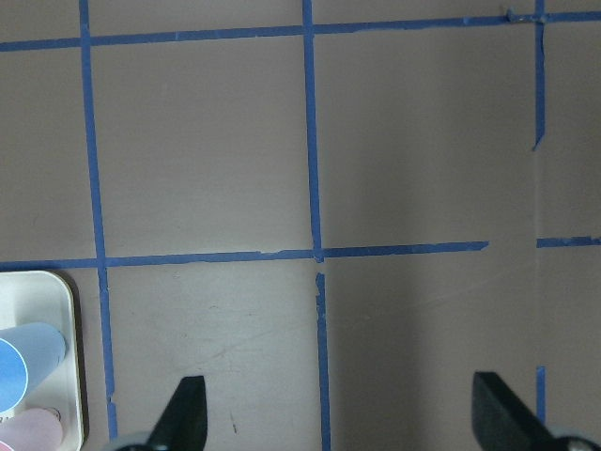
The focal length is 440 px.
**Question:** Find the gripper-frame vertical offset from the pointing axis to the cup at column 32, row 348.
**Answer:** 90 mm down.

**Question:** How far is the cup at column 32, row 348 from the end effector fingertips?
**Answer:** Approximately 388 mm.

